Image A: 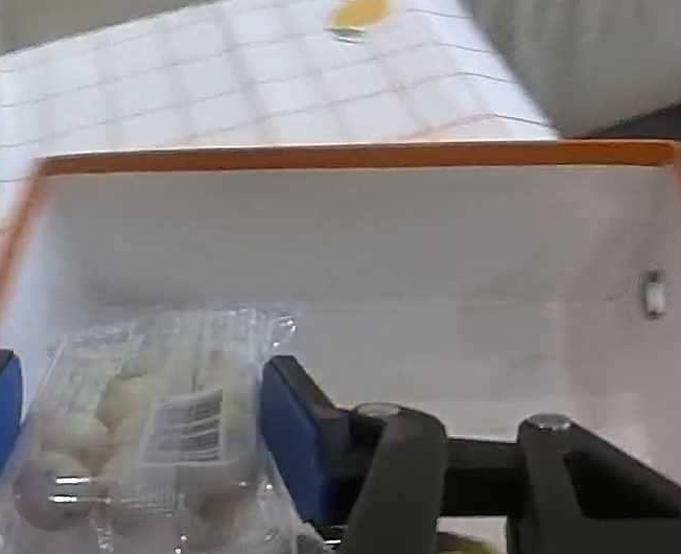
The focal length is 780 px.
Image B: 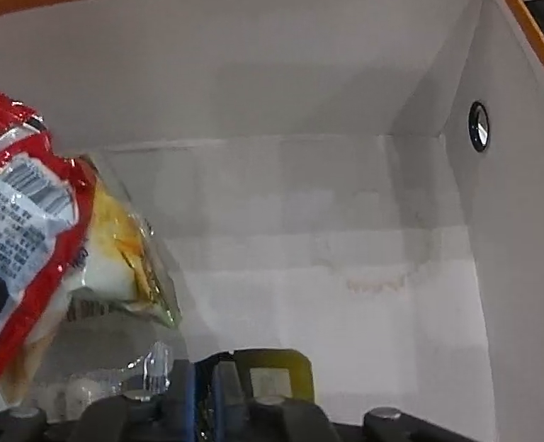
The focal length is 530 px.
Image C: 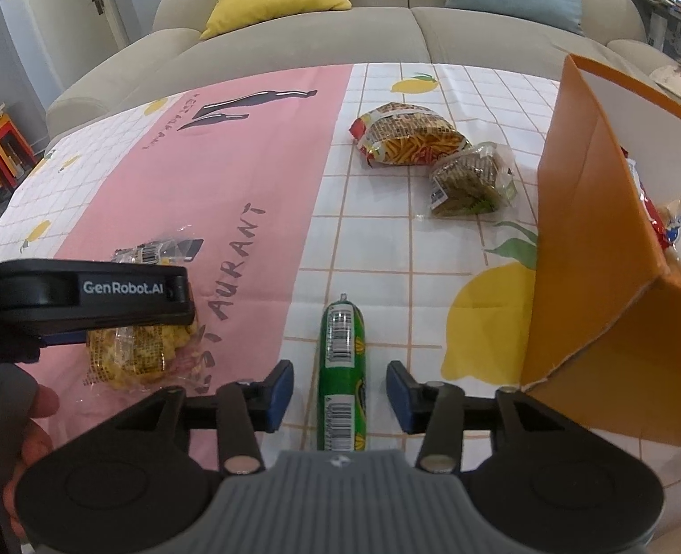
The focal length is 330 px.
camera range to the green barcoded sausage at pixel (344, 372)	132 mm.
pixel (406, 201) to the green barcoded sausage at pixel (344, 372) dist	152 mm.
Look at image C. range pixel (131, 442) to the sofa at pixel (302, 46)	663 mm.
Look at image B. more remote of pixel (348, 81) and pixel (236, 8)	Pixel (348, 81).
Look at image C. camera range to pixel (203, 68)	551 mm.
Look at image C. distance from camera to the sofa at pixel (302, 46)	521 mm.
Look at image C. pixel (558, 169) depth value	172 mm.
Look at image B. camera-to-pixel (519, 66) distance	184 mm.
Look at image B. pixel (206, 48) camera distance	221 mm.
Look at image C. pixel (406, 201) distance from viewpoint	240 mm.
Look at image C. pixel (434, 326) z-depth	179 mm.
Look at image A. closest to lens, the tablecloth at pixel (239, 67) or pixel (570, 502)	Pixel (570, 502).
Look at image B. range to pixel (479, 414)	212 mm.
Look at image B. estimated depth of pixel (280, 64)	232 mm.
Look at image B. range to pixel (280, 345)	231 mm.
